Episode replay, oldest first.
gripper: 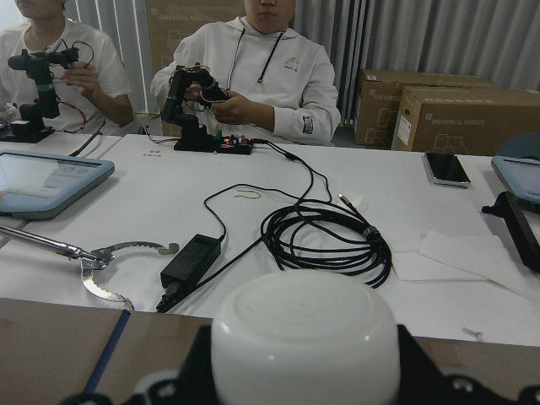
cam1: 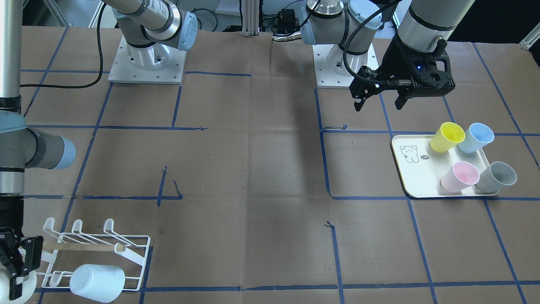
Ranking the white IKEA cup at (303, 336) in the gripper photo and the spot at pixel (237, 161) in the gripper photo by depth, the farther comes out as the spot at pixel (237, 161) in the gripper photo.
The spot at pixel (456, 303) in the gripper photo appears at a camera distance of 568 mm.
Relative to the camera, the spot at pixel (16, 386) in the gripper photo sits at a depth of 358 mm.
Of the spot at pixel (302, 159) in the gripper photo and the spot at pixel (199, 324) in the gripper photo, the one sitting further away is the spot at pixel (302, 159) in the gripper photo.
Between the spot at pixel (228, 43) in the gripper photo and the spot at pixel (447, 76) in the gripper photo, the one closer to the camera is the spot at pixel (228, 43) in the gripper photo.
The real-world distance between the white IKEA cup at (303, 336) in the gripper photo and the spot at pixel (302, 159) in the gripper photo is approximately 872 mm.
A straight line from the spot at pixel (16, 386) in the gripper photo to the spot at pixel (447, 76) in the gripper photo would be 3138 mm long.
